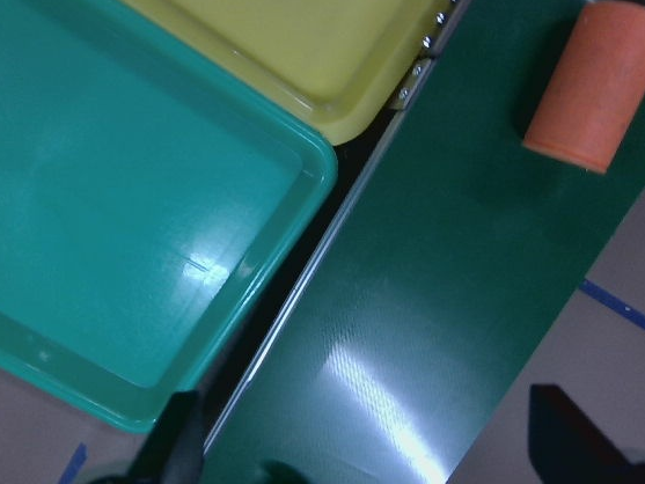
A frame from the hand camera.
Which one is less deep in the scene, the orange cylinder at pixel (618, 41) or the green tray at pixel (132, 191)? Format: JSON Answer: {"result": "orange cylinder"}
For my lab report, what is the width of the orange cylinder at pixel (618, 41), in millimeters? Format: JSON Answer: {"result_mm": 44}
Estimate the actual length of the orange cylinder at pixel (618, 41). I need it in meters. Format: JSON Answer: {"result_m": 0.082}
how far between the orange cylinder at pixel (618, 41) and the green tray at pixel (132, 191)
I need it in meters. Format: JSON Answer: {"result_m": 0.301}
